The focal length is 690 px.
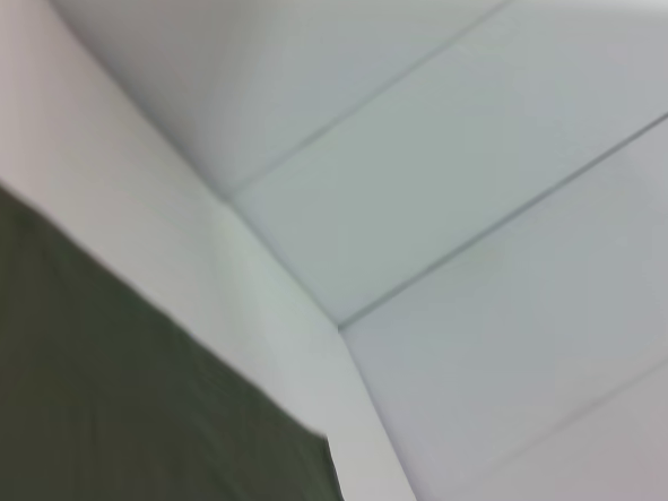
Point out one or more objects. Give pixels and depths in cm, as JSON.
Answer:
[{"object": "shirt", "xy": [113, 414], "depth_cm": 42.2}]

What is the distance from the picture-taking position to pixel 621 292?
110.2cm

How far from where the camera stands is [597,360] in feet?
3.483

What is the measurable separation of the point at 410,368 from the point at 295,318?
272 mm

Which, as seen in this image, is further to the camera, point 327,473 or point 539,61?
point 539,61

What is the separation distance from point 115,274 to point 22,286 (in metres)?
0.131

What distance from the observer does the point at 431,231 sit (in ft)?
4.046

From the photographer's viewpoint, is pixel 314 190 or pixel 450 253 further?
pixel 450 253

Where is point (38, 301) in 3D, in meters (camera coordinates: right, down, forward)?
(-0.179, 0.031, 0.420)

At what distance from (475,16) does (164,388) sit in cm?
75.0

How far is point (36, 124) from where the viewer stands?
58.5 cm

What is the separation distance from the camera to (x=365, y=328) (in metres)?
1.290

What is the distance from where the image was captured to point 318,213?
113.6 cm

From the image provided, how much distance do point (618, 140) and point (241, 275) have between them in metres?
0.704

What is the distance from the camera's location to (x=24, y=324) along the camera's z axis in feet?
1.289

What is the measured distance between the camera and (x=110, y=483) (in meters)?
0.379

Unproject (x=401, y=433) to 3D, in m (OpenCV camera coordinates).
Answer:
(0.112, 0.304, 1.146)

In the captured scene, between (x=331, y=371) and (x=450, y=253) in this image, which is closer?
(x=331, y=371)
